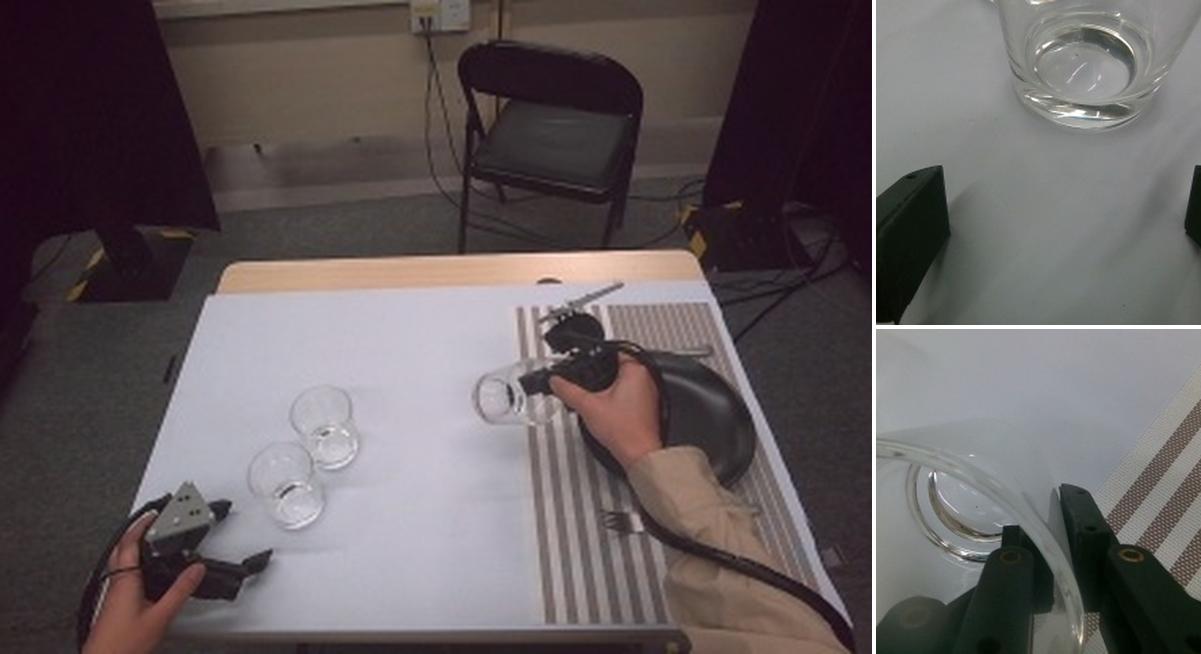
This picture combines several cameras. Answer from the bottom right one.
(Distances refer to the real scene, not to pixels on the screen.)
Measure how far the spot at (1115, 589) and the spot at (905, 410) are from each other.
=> Estimated: 24 cm.
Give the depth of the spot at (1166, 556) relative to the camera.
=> About 17 cm.
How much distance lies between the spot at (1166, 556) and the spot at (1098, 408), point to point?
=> Just about 11 cm.
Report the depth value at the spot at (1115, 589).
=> It's 7 cm away.
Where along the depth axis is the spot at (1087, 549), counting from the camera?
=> The depth is 8 cm.
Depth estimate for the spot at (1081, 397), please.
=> The spot at (1081, 397) sits about 22 cm away.
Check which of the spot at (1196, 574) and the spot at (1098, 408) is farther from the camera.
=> My answer is the spot at (1098, 408).
